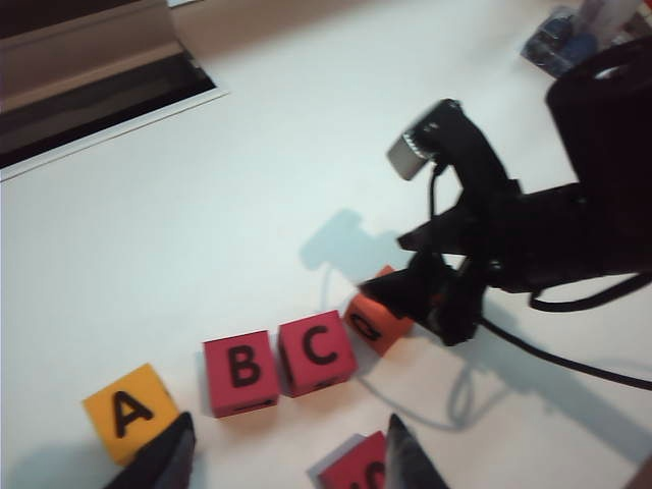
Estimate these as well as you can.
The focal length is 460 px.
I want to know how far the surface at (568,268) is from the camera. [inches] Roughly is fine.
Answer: Roughly 10in.
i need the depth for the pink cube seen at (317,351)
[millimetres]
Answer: 364mm or so.
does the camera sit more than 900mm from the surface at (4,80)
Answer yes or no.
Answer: No.
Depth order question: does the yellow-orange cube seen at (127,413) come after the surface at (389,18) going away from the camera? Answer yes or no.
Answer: No.
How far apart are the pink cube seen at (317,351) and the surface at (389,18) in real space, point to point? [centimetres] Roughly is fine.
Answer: I get 50cm.
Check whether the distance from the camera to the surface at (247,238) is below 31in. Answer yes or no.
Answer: Yes.
